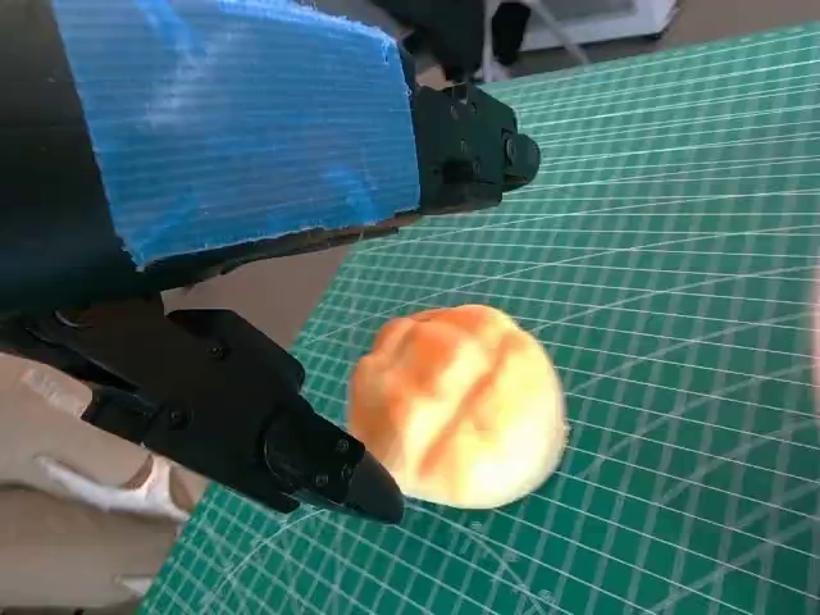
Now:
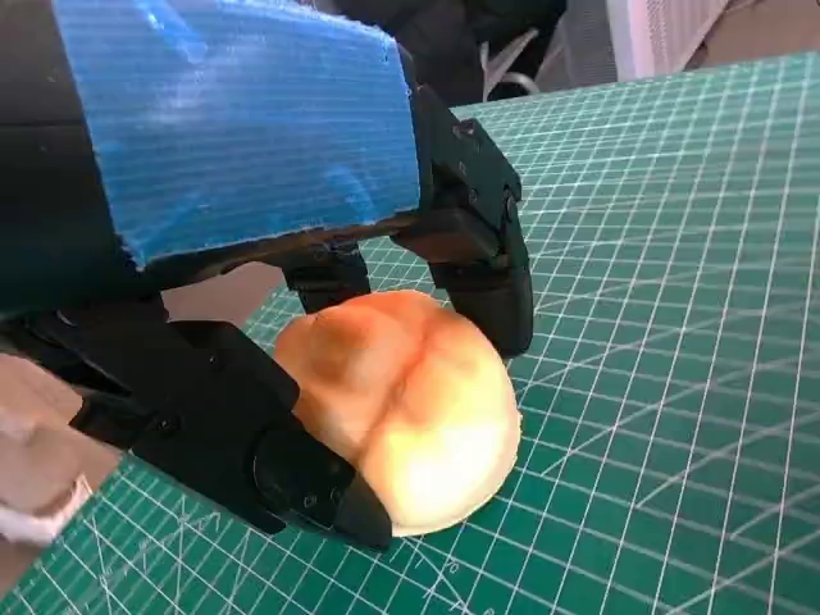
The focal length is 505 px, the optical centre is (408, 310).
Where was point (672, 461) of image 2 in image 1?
[685, 466]
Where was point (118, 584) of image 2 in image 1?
[241, 575]
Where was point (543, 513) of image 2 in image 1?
[583, 511]
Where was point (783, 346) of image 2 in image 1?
[783, 358]
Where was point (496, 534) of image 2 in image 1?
[543, 529]
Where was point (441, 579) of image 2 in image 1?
[504, 567]
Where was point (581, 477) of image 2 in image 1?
[611, 479]
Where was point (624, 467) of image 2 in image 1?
[647, 470]
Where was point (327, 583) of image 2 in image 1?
[412, 572]
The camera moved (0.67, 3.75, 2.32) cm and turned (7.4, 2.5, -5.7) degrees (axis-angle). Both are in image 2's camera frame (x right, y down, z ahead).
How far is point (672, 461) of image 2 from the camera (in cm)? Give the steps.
Same point in image 1: (685, 466)
Lens distortion: small
Corrected for the turn = (685, 466) rotated by (-7.4, -2.5, 5.7) degrees = (650, 563)
Disparity in y = 563 − 461 = 102 px
Pixels from centre = 563 − 310 = 253 px
Depth = (focal length × move down − pixels from centre × move ahead) / disparity = (505 × 3.75 − 253 × 2.32) / 102 = (1893.75 − 586.96) / 102 = 1306.79 / 102 = 12.8 cm
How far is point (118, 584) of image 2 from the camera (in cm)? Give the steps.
Same point in image 1: (241, 575)
Lens distortion: small
Corrected for the turn = (241, 575) rotated by (-7.4, -2.5, 5.7) degrees = (170, 649)
Disparity in y = 649 − 584 = 65 px
Pixels from centre = 649 − 310 = 339 px
Depth = (focal length × move down − pixels from centre × move ahead) / disparity = (505 × 3.75 − 339 × 2.32) / 65 = (1893.75 − 786.48) / 65 = 1107.27 / 65 = 17.0 cm
